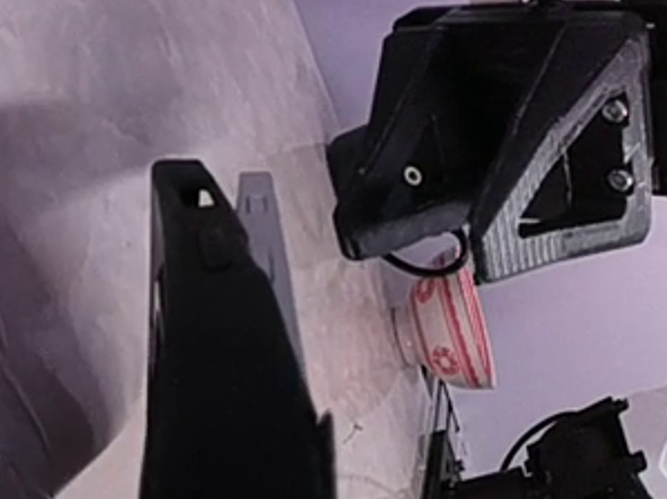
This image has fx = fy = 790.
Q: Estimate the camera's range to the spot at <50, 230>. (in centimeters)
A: 19.1 centimeters
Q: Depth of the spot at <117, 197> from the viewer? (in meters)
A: 0.232 meters
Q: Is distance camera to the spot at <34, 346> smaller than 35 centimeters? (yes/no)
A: yes
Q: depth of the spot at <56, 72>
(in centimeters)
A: 21.6 centimeters
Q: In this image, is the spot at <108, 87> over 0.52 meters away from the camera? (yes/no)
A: no
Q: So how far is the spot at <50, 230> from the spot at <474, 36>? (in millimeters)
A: 133 millimeters
